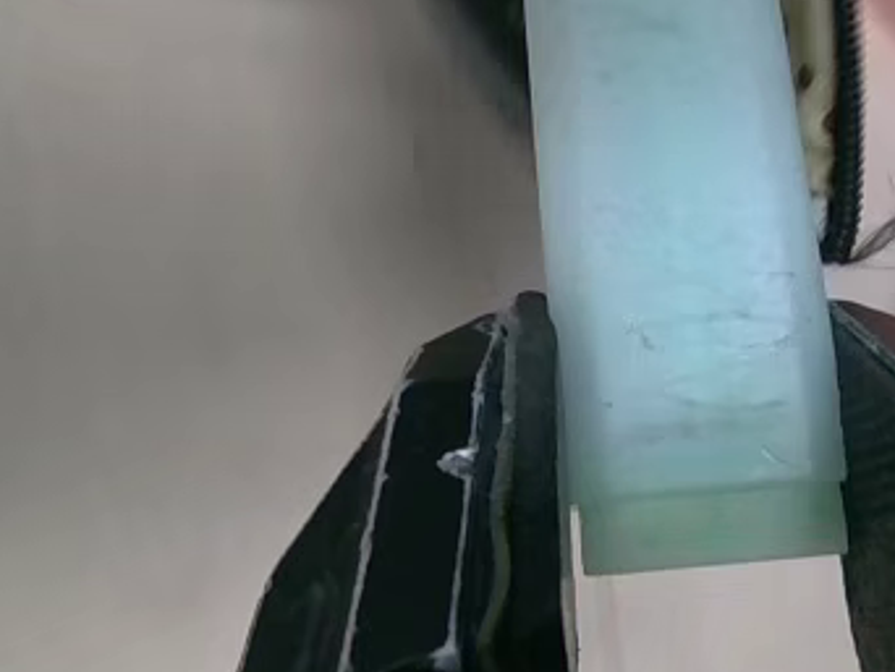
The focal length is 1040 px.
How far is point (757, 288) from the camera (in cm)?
8.7
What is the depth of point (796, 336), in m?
0.09
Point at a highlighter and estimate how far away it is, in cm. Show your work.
Position in the image: (666, 100)
Opposite edges: (532, 91), (790, 70)
Size in the image = sqrt((790 - 532)**2 + (91 - 70)**2) = 259 px
True size ~ 2.4 cm
Depth = focal length * true size / size in the image = 1040 * 2.4 / 259 = 9.6 cm
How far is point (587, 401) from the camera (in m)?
0.09
